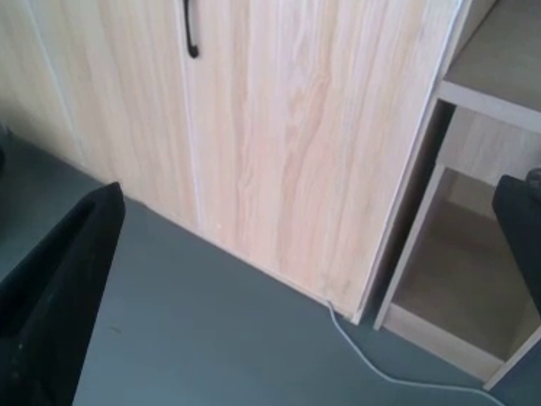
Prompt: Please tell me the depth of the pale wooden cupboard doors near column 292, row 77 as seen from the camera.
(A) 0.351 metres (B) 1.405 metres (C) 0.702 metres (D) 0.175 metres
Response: C

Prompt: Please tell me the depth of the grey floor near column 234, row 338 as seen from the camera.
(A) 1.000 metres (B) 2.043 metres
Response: A

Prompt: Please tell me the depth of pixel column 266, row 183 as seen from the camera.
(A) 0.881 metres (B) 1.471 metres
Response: A

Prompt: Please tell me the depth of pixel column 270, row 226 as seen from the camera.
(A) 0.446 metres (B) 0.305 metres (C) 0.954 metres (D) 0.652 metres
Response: C

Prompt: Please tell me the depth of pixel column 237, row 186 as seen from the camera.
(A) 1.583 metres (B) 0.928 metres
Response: B

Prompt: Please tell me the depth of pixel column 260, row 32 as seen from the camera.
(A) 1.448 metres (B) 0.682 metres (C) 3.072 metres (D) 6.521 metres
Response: B

